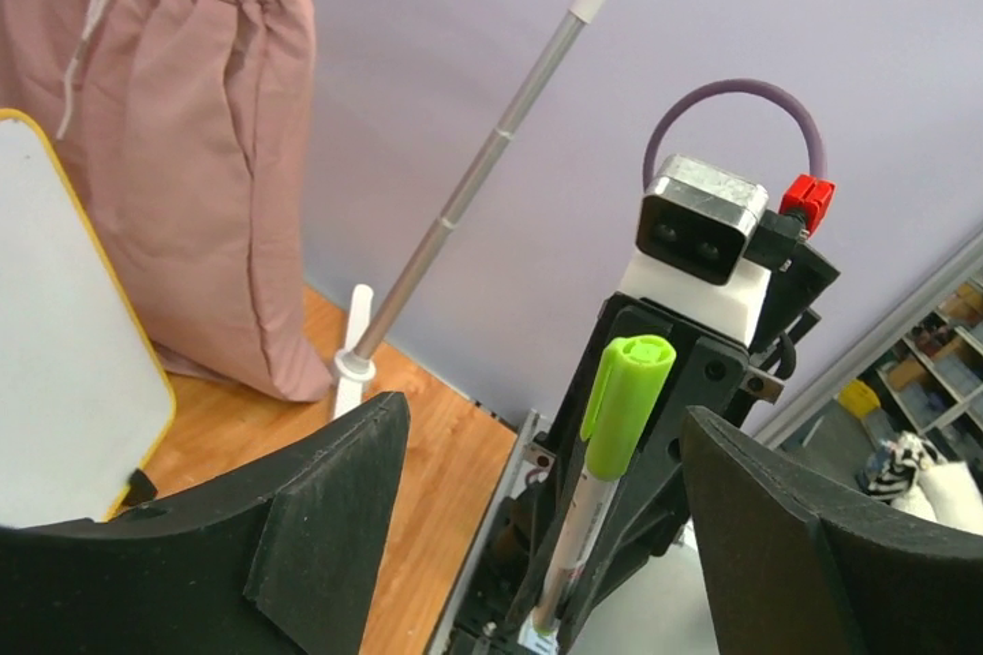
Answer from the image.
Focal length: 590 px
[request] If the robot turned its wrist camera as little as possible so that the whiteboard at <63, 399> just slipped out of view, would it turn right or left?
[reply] right
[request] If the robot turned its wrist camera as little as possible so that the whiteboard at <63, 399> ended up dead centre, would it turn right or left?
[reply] left
